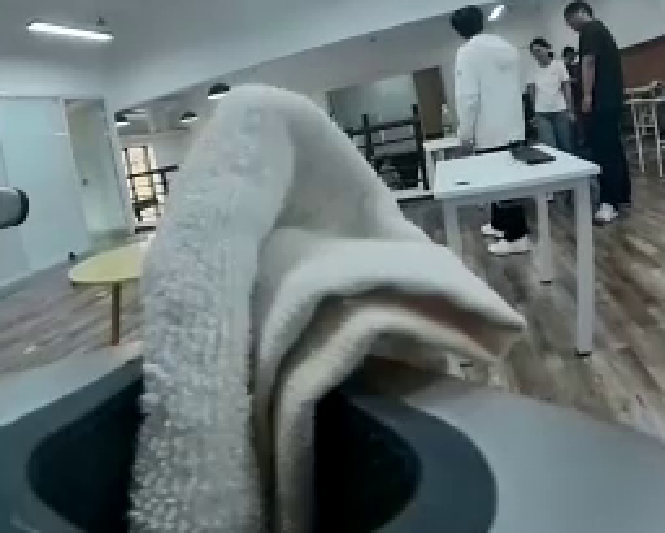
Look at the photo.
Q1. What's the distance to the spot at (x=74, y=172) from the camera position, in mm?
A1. About 4700 mm.

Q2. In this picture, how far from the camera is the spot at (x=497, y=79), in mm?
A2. About 2469 mm.

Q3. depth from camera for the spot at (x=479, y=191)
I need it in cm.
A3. About 145.5 cm.

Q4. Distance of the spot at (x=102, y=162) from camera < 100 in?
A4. No.

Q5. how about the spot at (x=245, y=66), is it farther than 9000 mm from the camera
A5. No.

